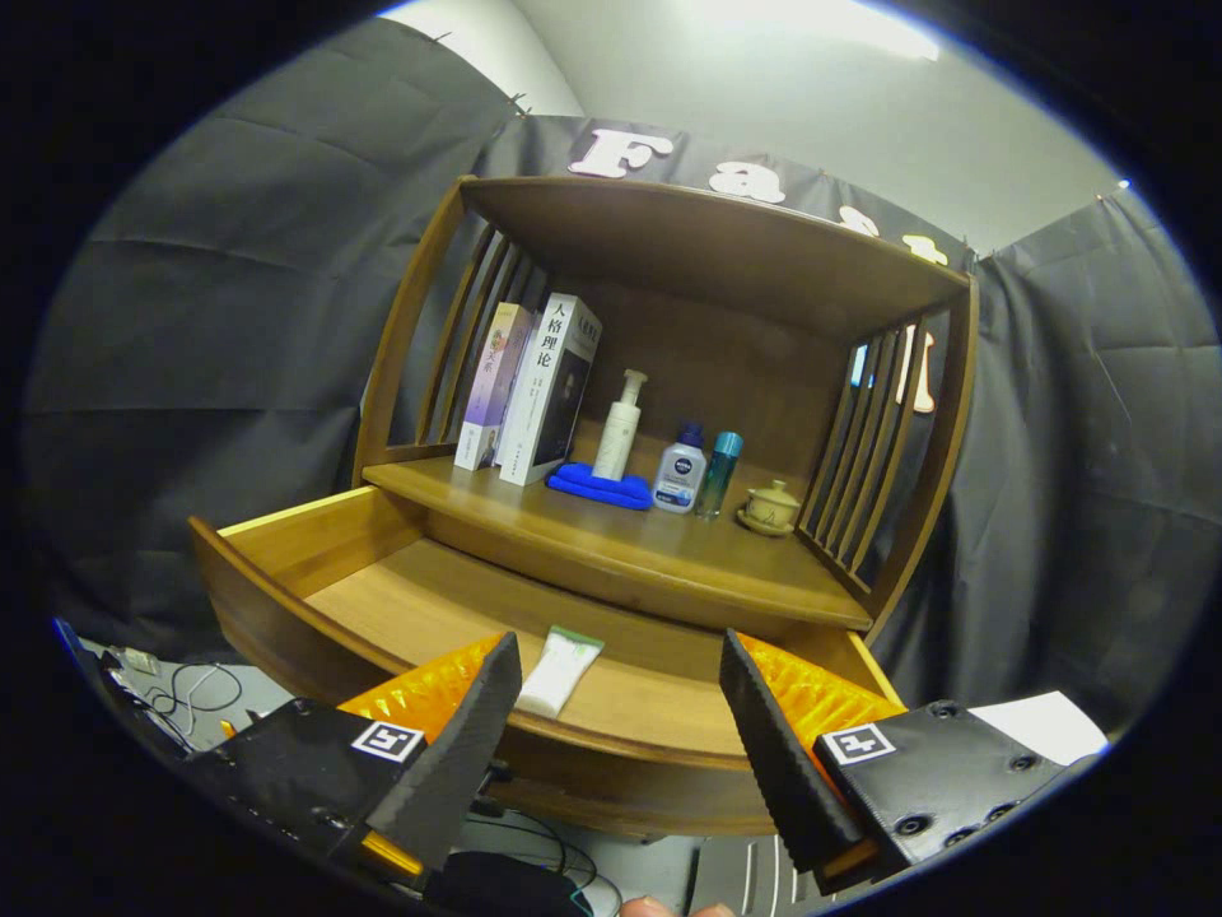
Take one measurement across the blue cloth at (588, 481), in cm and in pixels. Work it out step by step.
Actual size ≈ 12.7 cm
Endpoints: (553, 473), (650, 495)
Size in the image = √((650 − 553)² + (495 − 473)²) = 99 px
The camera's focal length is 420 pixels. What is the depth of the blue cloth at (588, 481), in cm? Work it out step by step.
Depth = focal length × actual size / size in the image = 420 × 12.7 / 99 = 53.9 cm
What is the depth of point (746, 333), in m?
0.632
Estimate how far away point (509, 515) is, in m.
0.377
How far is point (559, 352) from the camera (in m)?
0.473
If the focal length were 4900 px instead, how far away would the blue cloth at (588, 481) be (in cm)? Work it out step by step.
Depth = focal length × actual size / size in the image = 4900 × 12.7 / 99 = 628.6 cm
